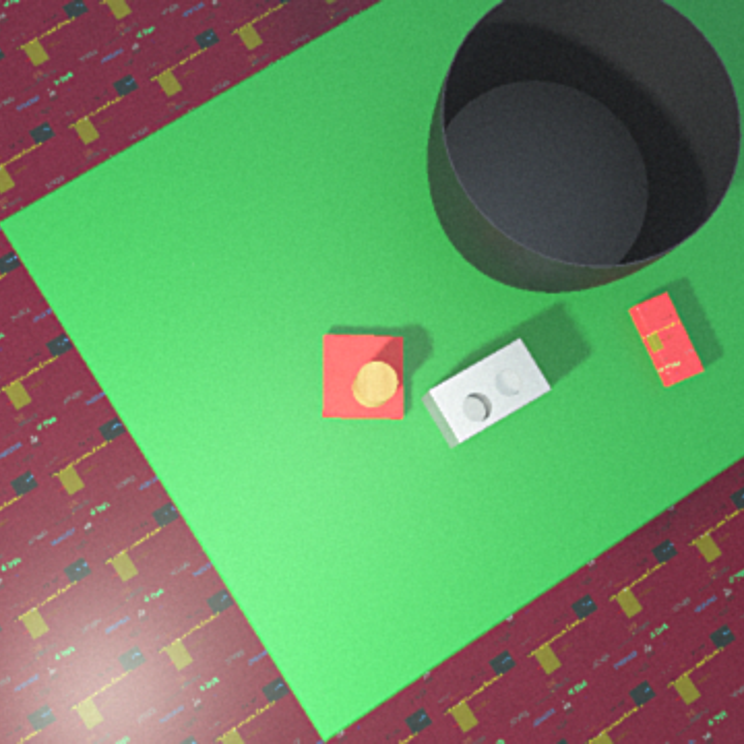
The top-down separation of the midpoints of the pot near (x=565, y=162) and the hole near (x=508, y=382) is 207 millimeters.
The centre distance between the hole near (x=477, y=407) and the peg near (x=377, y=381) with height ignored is 92 millimeters.
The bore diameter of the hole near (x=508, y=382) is 25 millimeters.
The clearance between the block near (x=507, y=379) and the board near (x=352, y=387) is 18 millimeters.
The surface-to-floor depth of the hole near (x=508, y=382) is 8 millimeters.
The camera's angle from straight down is 12 degrees.
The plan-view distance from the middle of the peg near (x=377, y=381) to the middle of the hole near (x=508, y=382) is 118 millimeters.
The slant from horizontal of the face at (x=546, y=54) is 79 degrees.
